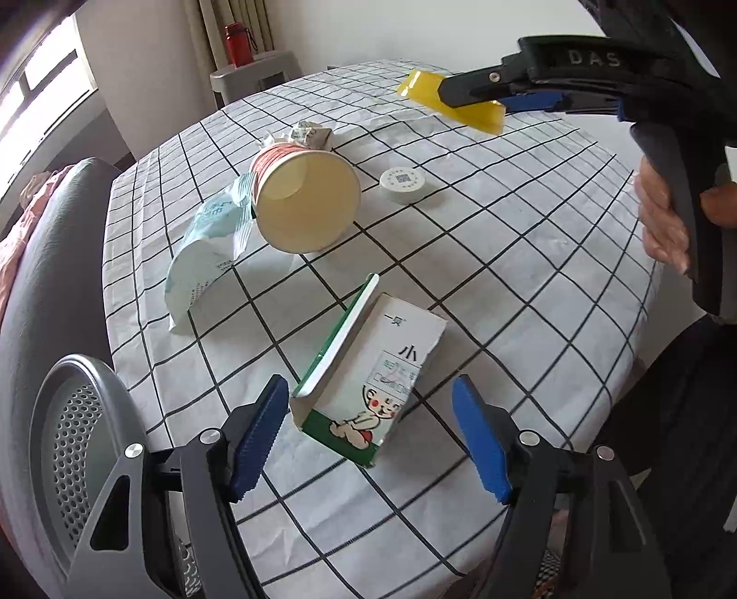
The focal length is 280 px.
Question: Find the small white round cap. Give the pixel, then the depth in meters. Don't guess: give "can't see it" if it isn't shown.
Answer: (x=404, y=184), 0.21 m

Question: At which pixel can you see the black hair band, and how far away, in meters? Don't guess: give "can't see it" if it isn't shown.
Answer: can't see it

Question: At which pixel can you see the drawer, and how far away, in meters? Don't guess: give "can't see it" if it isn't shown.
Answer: can't see it

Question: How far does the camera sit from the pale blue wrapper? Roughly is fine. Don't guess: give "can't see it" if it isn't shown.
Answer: 0.13 m.

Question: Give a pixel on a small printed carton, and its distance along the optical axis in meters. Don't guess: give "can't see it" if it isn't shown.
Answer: (x=369, y=383), 0.12 m

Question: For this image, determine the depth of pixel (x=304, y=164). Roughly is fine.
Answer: 0.14 m.

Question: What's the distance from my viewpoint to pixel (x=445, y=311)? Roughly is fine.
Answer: 0.17 m.

